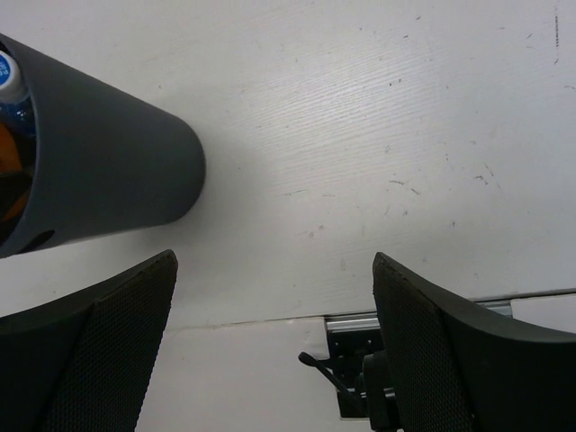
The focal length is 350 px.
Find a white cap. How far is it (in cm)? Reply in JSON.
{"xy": [16, 90], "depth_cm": 24.2}
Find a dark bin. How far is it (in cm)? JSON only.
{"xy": [121, 166], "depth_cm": 31.3}
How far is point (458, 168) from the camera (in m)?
0.381
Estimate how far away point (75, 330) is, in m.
0.078
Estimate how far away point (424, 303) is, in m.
0.092
